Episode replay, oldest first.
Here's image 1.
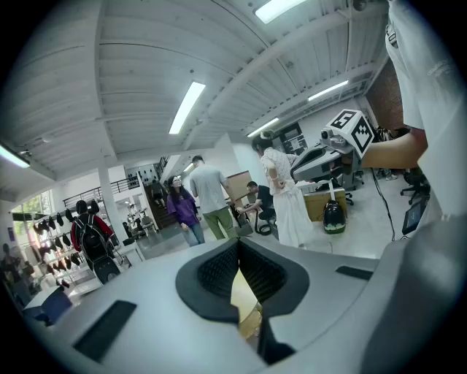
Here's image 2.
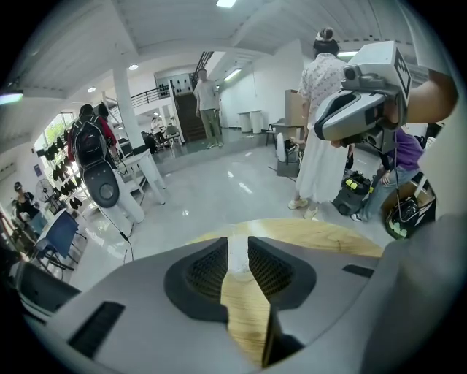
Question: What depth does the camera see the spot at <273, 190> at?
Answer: 1.44 metres.

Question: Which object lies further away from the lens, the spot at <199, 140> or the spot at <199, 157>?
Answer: The spot at <199, 140>.

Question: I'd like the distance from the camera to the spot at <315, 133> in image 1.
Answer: 3.82 metres.

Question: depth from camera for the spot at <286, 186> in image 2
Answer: 1.46 metres.

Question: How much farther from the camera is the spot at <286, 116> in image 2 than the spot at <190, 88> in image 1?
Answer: 0.54 metres.

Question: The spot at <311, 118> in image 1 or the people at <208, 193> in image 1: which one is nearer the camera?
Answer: The people at <208, 193> in image 1.

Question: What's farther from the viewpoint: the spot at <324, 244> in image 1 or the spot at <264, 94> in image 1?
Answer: The spot at <264, 94> in image 1.

